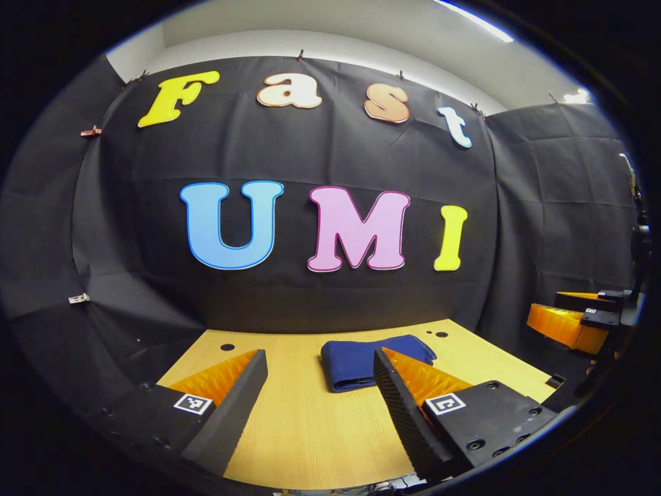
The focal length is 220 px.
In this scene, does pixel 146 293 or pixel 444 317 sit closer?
pixel 146 293

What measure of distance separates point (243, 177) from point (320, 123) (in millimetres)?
356

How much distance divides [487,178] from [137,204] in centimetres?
159.9

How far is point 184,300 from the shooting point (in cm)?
71.4

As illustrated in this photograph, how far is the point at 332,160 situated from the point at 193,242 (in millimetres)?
587

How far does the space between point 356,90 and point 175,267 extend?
108.8 centimetres

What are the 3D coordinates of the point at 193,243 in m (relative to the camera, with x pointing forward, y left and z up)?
(0.664, 0.475, 0.020)

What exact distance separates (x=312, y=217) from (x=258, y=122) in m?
0.443

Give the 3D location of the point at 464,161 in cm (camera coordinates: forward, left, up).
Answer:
(84.6, -64.9, 47.4)

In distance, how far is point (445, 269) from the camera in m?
0.906

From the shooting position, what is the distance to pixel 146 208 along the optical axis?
1.934 ft

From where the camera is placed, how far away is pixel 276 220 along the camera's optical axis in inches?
28.16

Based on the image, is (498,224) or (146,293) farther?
(498,224)

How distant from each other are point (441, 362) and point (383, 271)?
475 millimetres

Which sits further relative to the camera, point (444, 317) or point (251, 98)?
point (444, 317)

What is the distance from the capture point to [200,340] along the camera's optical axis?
71.7cm

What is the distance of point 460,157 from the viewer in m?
0.839

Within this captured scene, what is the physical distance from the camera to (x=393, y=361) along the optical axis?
122 millimetres

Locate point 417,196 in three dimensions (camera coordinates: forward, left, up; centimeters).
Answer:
(81.0, -34.8, 23.2)

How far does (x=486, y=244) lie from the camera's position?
940mm

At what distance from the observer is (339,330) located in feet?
2.904
